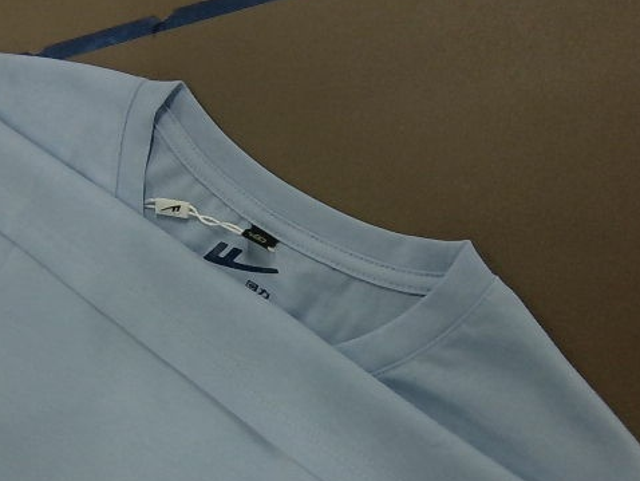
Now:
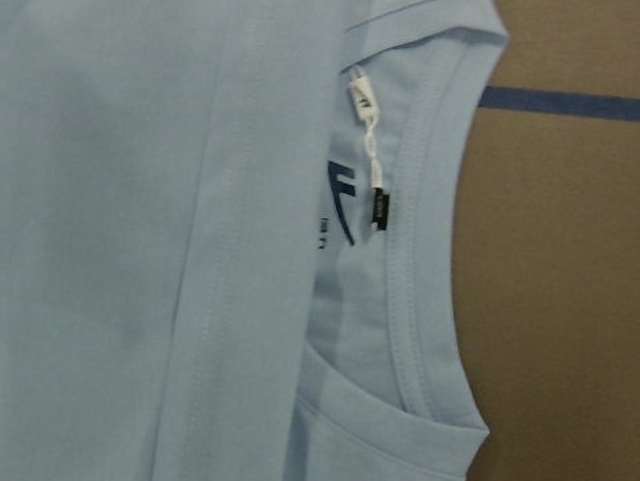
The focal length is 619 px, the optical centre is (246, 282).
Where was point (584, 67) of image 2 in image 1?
out of view
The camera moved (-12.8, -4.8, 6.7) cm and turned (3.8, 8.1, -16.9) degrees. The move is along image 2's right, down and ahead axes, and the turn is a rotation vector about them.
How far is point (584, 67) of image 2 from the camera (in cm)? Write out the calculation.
Same point in image 1: out of view, so can't triangulate
Depth ≈ 24.9 cm
